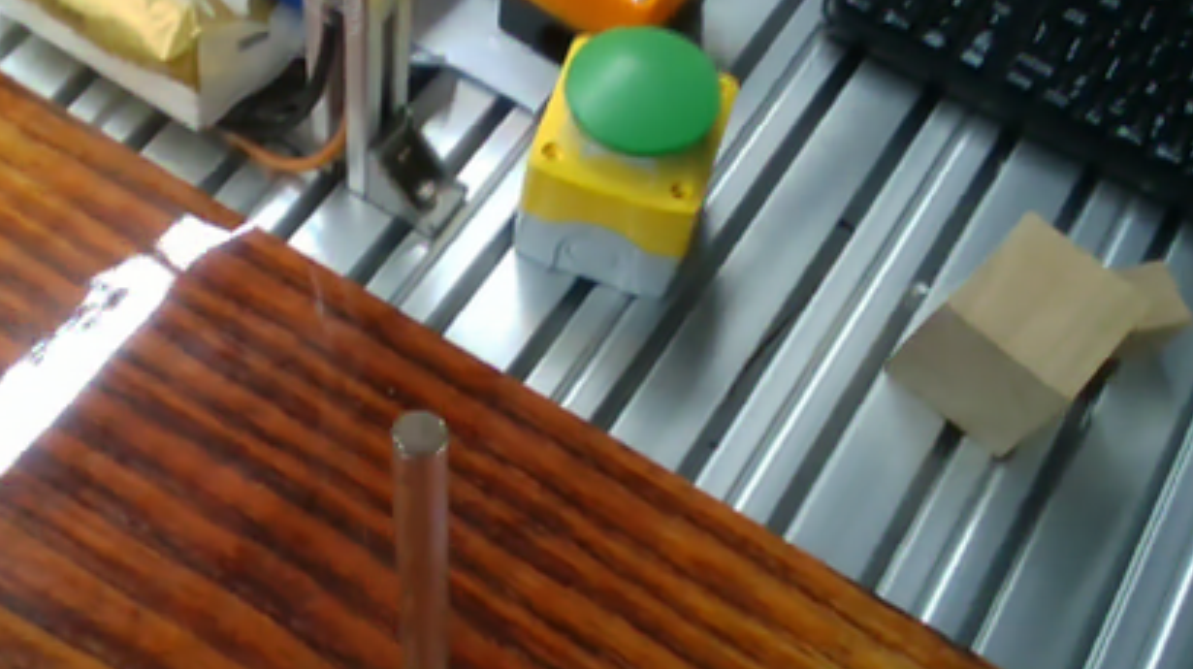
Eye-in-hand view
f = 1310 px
Between the metal pole and the keyboard, the nearer to the camera turns out to be the metal pole.
The wooden block is at a depth of 0.499 metres.
The length of the wooden block is about 0.080 metres.
Measured across, the wooden block comes to 0.054 metres.
